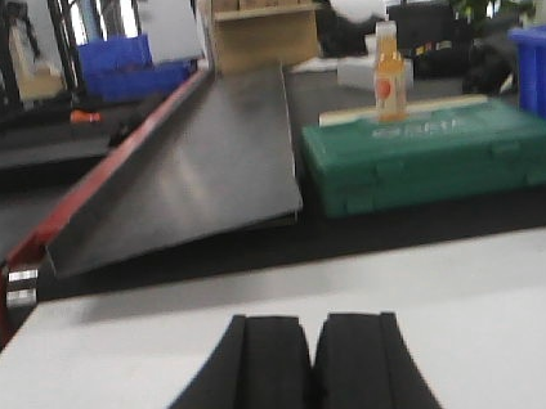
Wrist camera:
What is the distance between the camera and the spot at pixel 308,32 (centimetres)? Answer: 272.5 centimetres.
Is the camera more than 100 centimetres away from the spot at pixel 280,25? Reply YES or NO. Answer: YES.
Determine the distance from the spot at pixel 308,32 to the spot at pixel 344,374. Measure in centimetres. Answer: 274.1 centimetres.
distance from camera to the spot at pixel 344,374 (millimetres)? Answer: 97 millimetres.
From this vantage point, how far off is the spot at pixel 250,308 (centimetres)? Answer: 70.9 centimetres.
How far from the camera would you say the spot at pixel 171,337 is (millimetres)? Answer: 676 millimetres.
